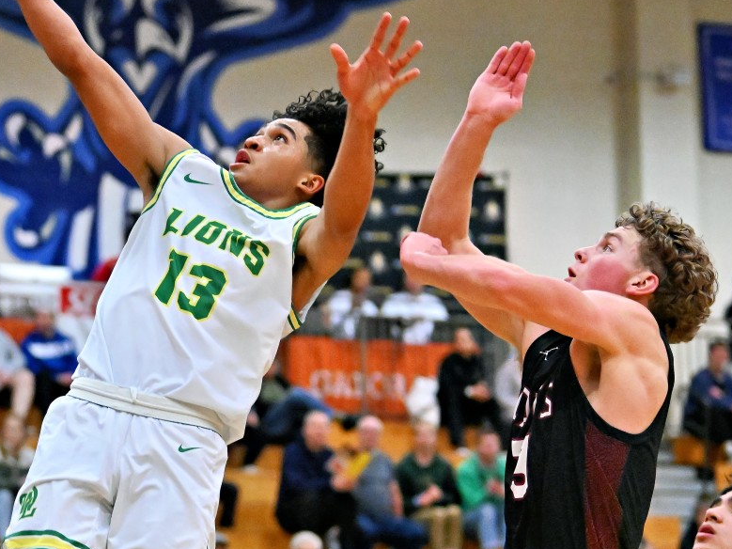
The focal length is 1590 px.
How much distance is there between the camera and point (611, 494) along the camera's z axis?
159 inches

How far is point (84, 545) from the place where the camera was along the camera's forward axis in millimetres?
4085

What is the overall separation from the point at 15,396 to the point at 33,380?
0.72ft

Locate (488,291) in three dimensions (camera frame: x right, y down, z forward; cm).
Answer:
(31, 4, 399)

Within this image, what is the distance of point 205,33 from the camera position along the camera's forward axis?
18327 millimetres

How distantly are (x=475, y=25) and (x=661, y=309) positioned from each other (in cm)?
1543

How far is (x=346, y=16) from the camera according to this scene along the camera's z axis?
1896 centimetres

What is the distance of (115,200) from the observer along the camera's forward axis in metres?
17.6

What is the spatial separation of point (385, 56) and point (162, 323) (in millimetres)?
930

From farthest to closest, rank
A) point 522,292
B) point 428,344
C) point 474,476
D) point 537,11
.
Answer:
point 537,11 → point 428,344 → point 474,476 → point 522,292

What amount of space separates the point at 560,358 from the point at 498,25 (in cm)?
1560

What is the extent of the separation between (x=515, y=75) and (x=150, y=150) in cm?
107

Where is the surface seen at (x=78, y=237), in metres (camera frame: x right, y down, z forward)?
(-3.16, -0.41, 17.50)

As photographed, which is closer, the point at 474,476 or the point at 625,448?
the point at 625,448

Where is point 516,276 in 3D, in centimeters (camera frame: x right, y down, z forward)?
(37, 1, 396)

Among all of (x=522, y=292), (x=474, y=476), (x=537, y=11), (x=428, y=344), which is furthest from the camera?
(x=537, y=11)

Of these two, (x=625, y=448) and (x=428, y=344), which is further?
(x=428, y=344)

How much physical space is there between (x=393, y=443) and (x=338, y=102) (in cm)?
1128

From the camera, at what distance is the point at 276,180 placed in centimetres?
465

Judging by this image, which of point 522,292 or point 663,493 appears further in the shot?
point 663,493

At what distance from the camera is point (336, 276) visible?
17536 mm

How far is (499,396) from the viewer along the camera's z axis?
15.8 meters

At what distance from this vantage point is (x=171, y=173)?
14.8ft
